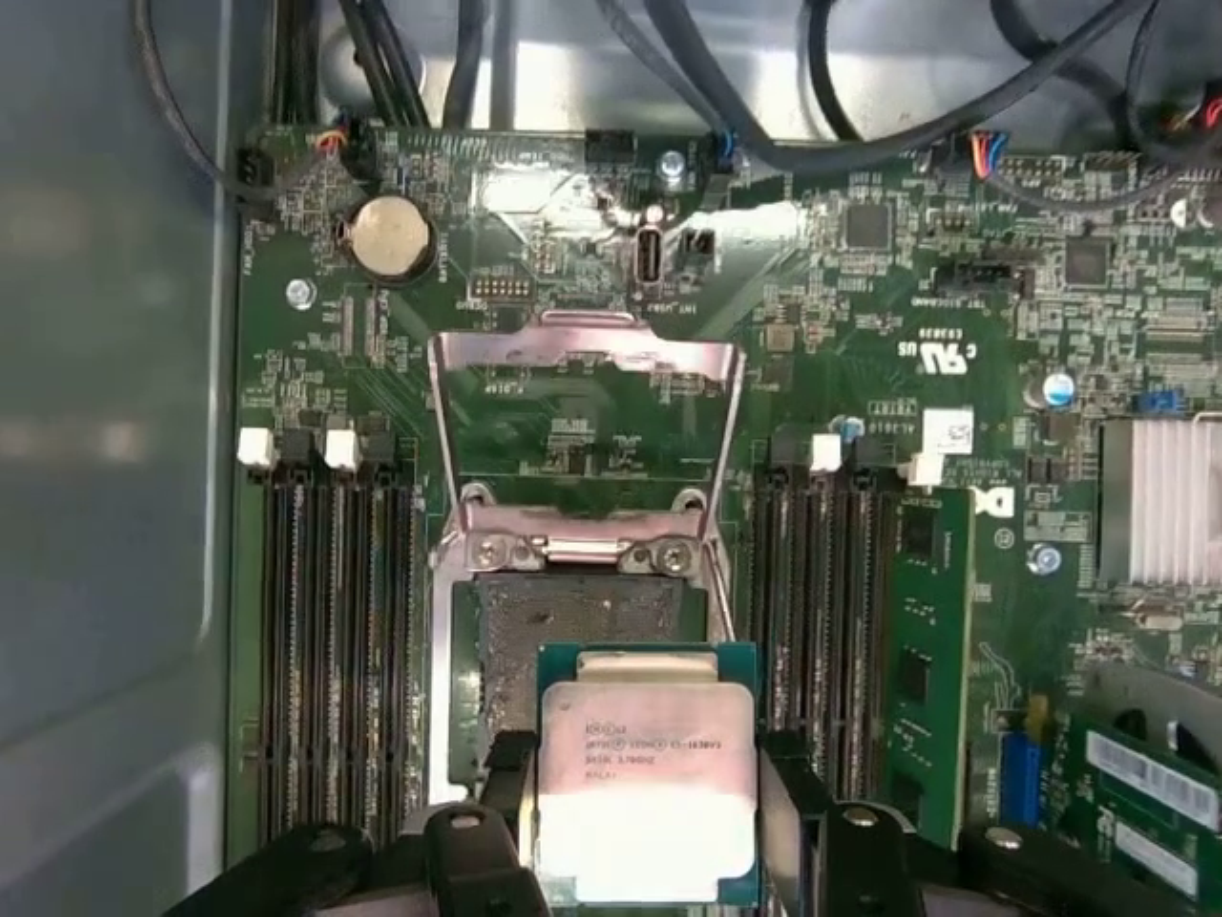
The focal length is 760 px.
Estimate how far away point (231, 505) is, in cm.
19.3
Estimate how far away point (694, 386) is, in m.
0.196
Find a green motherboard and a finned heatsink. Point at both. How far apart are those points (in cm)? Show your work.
Green motherboard: pixel (936, 323), depth: about 19.7 cm
Finned heatsink: pixel (1159, 514), depth: about 18.6 cm
Difference across the image: about 7.1 cm
Depth difference = 19.7 - 18.6 = 1.1 cm
Distance = sqrt(difference across the image^2 + depth difference^2) = sqrt(7.1^2 + 1.1^2) = 7.2 cm
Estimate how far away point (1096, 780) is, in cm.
16.5
